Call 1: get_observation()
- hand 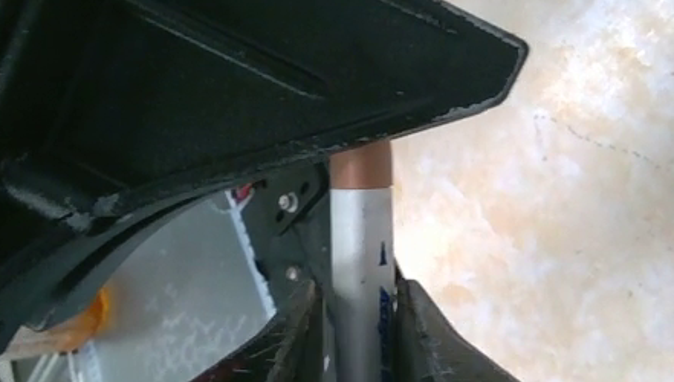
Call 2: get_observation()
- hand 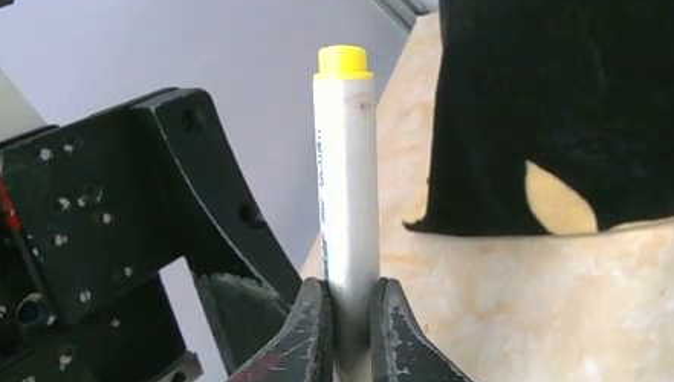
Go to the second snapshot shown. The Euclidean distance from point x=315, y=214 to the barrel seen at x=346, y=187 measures 651 mm.
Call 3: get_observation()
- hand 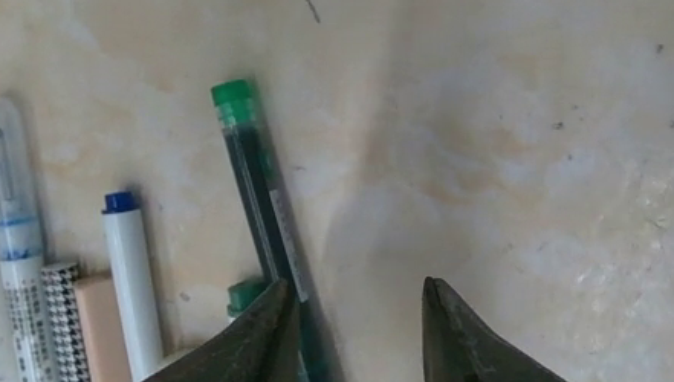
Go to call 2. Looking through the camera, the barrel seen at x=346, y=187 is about 138 mm away.
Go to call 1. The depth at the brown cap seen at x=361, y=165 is 126 mm.
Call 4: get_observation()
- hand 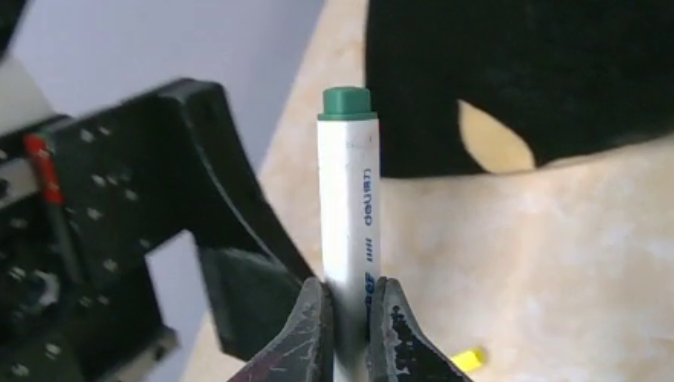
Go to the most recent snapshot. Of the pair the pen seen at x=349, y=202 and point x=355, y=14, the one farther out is point x=355, y=14.
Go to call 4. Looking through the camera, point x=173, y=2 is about 701 mm away.
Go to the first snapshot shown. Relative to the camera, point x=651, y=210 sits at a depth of 277 mm.
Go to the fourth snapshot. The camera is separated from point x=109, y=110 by 198 mm.
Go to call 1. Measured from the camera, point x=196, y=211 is 581 mm away.
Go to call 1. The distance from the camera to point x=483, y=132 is 348 mm.
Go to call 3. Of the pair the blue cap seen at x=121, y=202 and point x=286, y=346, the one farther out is the blue cap seen at x=121, y=202.
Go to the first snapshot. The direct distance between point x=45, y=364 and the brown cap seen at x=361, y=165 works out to 843 mm.
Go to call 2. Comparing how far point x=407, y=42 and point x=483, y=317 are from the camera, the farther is point x=407, y=42.
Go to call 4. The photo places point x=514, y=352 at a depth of 414 mm.
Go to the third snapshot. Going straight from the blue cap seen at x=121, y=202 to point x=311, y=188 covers 51 mm.
